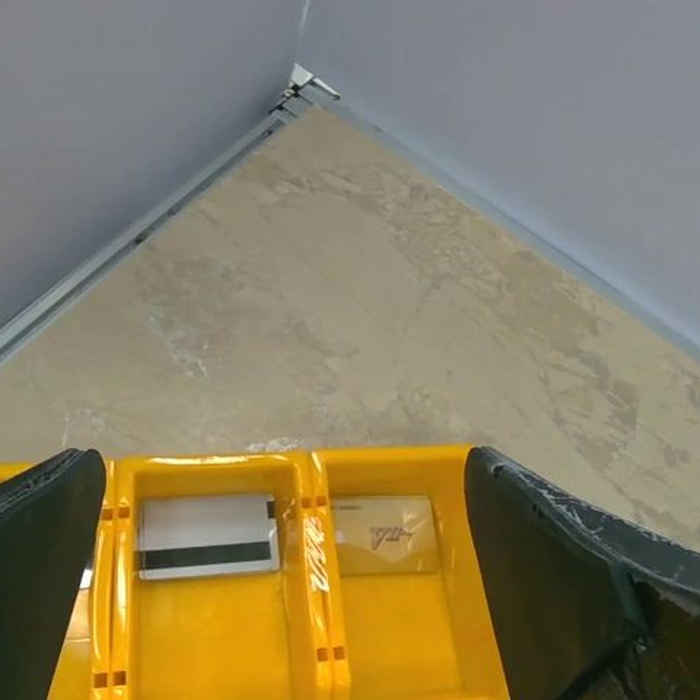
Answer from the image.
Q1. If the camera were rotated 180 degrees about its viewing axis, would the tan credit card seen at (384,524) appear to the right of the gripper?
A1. No.

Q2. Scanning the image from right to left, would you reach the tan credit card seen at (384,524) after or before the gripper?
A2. Before.

